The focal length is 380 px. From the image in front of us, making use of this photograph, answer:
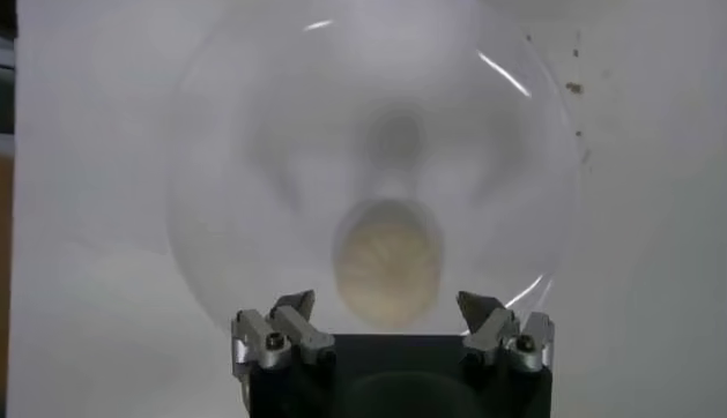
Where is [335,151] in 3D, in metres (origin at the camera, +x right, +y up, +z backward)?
(-0.022, 0.045, -0.302)

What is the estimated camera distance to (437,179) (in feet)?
1.009

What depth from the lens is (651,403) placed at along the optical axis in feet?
1.063

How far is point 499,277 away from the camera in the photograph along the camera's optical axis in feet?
1.010

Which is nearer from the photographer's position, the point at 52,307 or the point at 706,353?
the point at 52,307

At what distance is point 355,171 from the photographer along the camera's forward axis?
0.303 meters

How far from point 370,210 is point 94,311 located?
229 mm

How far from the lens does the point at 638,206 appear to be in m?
0.321

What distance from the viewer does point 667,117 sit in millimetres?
321

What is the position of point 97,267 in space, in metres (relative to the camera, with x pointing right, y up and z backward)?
(-0.206, -0.045, -0.295)

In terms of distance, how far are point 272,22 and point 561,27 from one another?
0.238 meters

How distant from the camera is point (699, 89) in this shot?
0.322 meters

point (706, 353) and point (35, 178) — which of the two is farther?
point (706, 353)

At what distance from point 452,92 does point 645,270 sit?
228 millimetres

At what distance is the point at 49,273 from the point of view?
29.3 cm

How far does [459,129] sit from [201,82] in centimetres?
20.1

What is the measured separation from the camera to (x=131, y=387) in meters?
0.296

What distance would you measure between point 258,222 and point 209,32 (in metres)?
0.154

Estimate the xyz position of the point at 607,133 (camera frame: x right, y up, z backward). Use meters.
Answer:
(0.209, 0.065, -0.319)

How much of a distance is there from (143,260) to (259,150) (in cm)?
12.5
